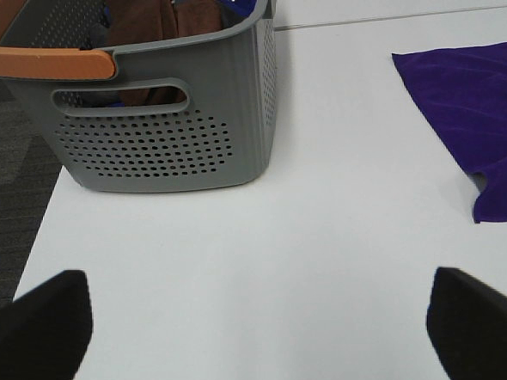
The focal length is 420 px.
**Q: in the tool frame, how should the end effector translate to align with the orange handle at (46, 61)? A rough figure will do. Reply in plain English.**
Along its own axes, the gripper should go toward the orange handle at (46, 61) by 0.17 m left and 0.05 m up.

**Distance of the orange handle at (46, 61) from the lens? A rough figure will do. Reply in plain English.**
The depth of the orange handle at (46, 61) is 0.34 m.

